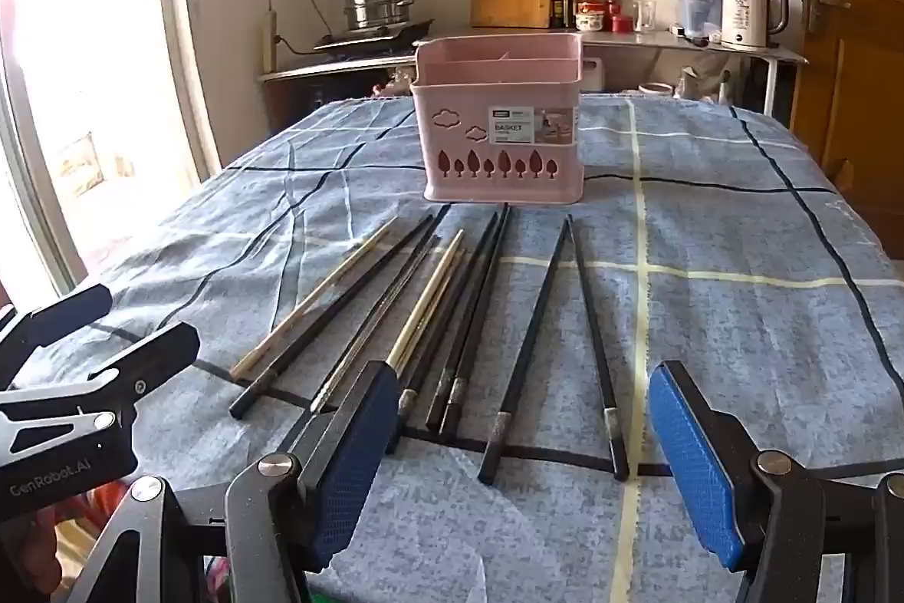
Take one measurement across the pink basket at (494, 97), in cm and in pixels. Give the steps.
True span ~ 13.8 cm
Opposite edges: (418, 119), (577, 117)
Span in the image = sqrt((577 - 418)**2 + (119 - 117)**2) = 159 px
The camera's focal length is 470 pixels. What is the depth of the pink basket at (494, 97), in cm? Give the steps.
Depth = focal length * true span / span in the image = 470 * 13.8 / 159 = 40.8 cm
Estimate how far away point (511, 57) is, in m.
0.44
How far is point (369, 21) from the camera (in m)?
1.45
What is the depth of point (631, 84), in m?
1.70
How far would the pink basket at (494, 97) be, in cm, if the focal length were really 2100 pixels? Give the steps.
Depth = focal length * true span / span in the image = 2100 * 13.8 / 159 = 182.3 cm
